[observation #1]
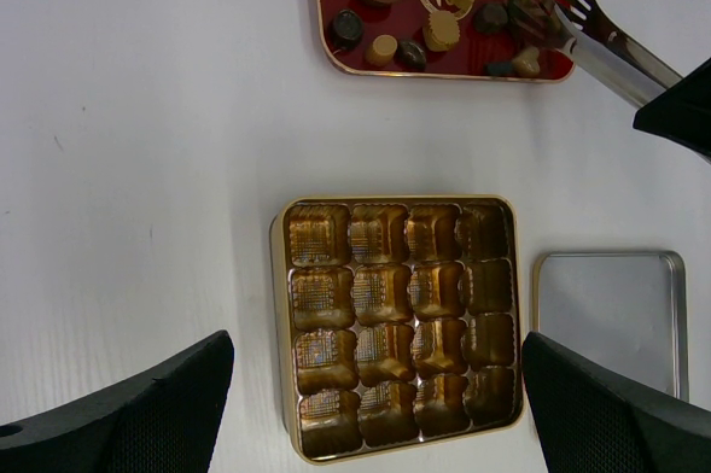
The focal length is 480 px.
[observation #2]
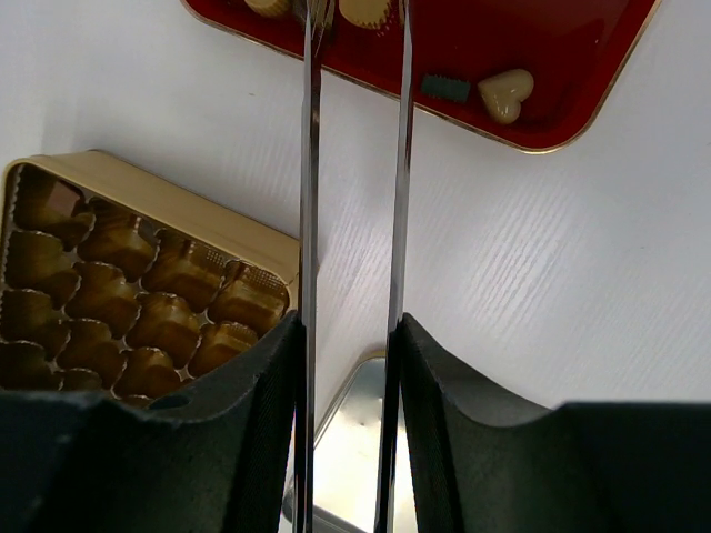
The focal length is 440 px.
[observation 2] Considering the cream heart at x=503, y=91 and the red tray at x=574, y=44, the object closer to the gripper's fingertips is the cream heart.
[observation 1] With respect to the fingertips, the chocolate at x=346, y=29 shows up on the left side of the frame.
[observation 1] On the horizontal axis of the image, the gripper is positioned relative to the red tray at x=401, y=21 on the left.
